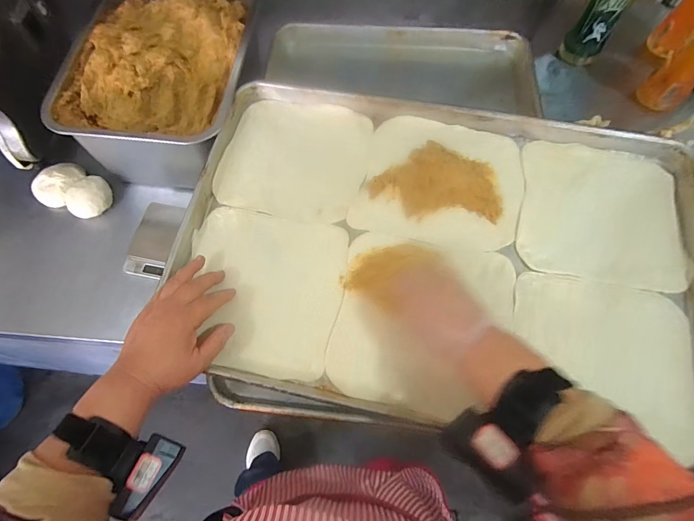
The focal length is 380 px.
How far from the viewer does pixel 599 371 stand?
431 mm

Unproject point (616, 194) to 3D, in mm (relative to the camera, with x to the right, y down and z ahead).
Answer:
(341, -82, 525)

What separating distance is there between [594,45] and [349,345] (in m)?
0.735

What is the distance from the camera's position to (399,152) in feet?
1.744

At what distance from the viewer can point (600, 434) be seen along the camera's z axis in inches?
10.68

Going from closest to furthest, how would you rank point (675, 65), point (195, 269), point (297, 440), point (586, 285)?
point (195, 269) < point (586, 285) < point (675, 65) < point (297, 440)

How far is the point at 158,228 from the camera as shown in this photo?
599mm

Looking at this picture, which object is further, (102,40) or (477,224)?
(102,40)

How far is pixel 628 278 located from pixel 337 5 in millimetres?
827

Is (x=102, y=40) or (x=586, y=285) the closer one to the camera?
(x=586, y=285)

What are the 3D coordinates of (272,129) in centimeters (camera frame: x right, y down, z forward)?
(-10.9, -18.3, 53.9)

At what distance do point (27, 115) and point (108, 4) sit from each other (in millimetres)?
226

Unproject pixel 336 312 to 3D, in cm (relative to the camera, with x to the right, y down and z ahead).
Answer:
(-1.4, 6.1, 44.2)

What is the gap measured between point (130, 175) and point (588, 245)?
0.693 meters

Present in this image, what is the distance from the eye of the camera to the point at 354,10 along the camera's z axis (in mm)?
890

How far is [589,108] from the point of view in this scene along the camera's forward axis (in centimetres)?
79.6

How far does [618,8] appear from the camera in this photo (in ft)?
2.281

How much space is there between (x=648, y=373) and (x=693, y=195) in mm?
233

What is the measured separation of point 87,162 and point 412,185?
0.551 meters

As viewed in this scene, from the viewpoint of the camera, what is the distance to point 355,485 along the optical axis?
39.5 cm

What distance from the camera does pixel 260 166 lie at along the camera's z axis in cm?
51.2

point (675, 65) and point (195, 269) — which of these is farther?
point (675, 65)

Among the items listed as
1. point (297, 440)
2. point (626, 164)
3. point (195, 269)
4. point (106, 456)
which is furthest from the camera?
point (297, 440)
